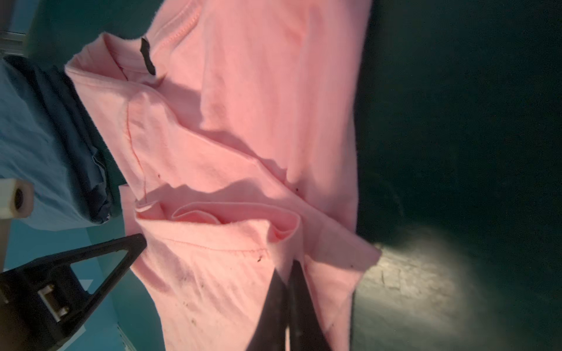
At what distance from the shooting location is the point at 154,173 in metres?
0.158

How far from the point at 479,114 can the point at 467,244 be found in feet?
0.141

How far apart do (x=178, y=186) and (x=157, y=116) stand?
4.9 centimetres

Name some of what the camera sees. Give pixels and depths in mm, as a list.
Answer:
- pink t-shirt (243, 121): 108 mm
- dark neck label (147, 56): 145 mm

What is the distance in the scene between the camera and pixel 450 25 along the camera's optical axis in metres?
0.060

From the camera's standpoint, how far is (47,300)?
0.142 meters

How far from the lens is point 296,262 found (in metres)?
0.091

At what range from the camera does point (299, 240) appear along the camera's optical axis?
0.304 feet

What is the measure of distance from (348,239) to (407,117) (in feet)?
0.175

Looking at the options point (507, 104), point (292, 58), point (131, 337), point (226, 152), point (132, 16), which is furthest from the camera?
point (131, 337)

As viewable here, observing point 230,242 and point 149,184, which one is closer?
point 230,242

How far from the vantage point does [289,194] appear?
0.099 metres

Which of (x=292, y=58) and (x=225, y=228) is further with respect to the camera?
(x=225, y=228)

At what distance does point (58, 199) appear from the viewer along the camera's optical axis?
0.887 ft

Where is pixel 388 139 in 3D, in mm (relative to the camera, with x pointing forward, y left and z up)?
(77, -42, 10)

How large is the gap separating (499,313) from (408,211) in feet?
0.142

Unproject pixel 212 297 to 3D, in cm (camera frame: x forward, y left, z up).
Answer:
(14.7, 5.1, -9.2)

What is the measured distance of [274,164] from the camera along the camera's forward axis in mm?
105
